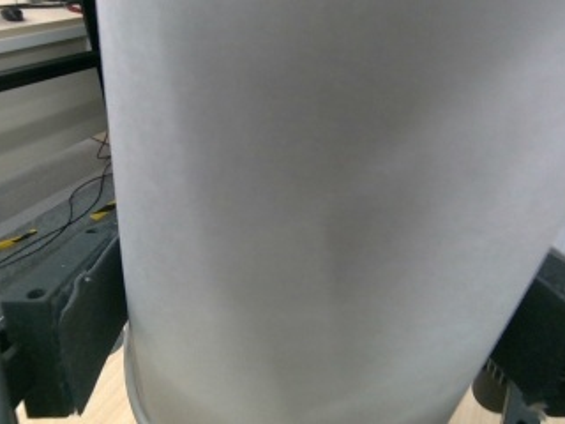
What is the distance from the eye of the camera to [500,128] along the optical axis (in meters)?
0.042

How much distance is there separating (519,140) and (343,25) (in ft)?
0.077

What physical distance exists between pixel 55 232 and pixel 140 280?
5.653 feet

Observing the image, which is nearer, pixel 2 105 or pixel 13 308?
pixel 13 308

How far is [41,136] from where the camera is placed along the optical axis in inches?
57.19

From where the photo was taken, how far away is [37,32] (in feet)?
4.197

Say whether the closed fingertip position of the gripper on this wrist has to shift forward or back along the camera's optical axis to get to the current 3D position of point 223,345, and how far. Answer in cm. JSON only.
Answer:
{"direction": "back", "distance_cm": 5.6}

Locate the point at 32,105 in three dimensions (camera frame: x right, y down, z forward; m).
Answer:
(-0.944, -0.404, 1.369)

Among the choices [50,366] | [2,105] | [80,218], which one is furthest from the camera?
[80,218]

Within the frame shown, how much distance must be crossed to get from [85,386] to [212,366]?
0.093ft

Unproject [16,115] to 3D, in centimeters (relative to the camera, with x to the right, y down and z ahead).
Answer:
(-97.7, -35.4, 132.7)

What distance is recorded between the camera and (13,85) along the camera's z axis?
0.888 meters

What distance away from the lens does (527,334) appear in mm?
71

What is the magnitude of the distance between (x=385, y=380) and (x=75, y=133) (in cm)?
183.5

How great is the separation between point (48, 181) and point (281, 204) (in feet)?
6.786

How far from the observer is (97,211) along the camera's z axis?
1.663 metres

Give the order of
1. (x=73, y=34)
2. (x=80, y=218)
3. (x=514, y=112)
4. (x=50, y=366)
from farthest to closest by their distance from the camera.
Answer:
(x=80, y=218) > (x=73, y=34) > (x=50, y=366) > (x=514, y=112)

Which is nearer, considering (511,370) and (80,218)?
(511,370)

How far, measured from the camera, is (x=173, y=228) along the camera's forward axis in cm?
5.2

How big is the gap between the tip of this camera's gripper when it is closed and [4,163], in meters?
1.630

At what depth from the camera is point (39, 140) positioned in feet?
4.768

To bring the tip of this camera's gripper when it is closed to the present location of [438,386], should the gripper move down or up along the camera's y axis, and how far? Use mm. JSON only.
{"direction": "down", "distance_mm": 22}

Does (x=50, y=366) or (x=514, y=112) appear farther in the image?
(x=50, y=366)

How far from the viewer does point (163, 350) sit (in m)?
0.066

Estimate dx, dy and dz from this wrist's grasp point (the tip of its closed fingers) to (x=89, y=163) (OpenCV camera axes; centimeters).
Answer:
(-101.7, -26.3, 182.0)

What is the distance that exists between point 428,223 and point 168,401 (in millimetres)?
60

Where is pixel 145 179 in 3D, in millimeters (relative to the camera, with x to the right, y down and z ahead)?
(-19, -4, 51)
